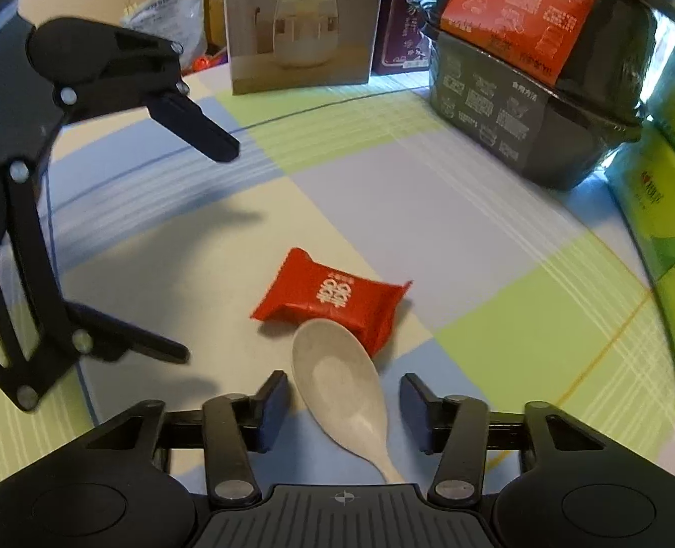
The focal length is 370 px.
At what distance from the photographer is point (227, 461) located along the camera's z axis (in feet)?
0.213

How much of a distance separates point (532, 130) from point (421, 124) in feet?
0.327

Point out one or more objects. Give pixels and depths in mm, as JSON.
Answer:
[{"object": "humidifier box", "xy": [302, 17], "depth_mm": 266}, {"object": "spoon", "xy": [343, 389], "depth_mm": 156}]

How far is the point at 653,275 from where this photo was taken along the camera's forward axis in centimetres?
21.1

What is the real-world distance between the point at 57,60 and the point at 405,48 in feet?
1.063

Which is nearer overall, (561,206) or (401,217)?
(401,217)

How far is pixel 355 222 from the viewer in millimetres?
227

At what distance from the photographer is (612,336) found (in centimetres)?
19.0

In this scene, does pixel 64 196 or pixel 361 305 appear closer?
pixel 361 305

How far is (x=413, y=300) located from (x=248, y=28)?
257 mm

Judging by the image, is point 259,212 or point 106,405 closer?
point 106,405

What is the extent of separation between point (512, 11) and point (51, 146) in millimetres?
273

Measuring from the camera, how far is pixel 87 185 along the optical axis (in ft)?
0.784

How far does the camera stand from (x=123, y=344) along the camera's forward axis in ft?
0.389

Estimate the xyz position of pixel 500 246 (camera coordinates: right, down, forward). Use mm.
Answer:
(103, -18, 225)

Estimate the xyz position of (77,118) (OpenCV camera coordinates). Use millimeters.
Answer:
(-106, -65, 118)

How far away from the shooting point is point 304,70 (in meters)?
0.311

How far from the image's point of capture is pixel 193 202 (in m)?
0.231
